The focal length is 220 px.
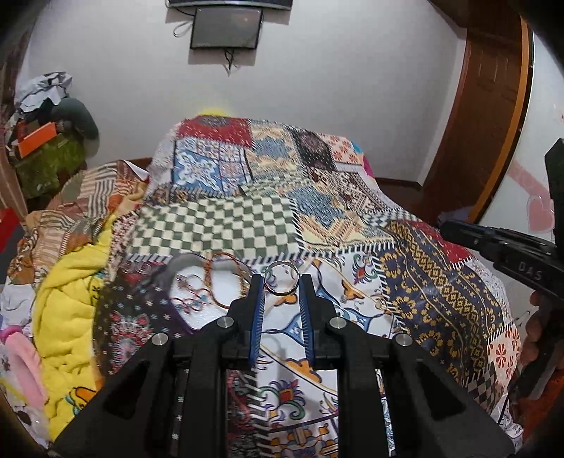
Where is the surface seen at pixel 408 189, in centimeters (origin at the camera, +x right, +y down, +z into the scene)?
(136.5, -40.5, 204.8)

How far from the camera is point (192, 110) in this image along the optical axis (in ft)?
3.829

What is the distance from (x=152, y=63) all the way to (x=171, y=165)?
1060 mm

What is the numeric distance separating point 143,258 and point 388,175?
2219 mm

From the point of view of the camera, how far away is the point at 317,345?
0.229ft

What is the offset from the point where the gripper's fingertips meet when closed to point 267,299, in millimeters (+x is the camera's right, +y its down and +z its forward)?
(-18, 52, 116)

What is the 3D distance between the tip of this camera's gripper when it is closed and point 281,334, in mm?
112

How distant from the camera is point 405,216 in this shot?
0.541 metres

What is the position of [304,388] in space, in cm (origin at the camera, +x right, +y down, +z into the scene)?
(2.0, 15.5, 16.4)

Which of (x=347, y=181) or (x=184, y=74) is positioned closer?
(x=347, y=181)

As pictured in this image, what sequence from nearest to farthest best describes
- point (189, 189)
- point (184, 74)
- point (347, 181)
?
point (189, 189) < point (347, 181) < point (184, 74)

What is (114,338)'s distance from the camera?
0.166 meters

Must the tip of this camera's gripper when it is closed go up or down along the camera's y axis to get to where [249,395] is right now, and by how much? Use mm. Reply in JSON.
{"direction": "down", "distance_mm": 115}

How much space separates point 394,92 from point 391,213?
146.2 cm

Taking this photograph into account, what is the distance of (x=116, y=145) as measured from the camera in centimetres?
111.2

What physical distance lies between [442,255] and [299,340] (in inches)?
11.05

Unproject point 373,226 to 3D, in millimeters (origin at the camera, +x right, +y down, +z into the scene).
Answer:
(179, -1, 405)

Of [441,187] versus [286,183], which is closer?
[286,183]

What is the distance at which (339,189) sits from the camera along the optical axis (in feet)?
2.133

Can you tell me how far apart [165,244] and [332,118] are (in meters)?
1.545

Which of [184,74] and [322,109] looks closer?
[184,74]

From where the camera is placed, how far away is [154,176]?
494mm

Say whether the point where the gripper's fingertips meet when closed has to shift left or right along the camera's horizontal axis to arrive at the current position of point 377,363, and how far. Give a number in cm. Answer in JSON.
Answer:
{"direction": "right", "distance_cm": 3.3}

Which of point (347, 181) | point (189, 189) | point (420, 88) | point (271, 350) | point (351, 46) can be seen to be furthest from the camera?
point (420, 88)

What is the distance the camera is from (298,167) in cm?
63.6

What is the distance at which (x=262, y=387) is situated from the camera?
158 millimetres

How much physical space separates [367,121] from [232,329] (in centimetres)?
184.0
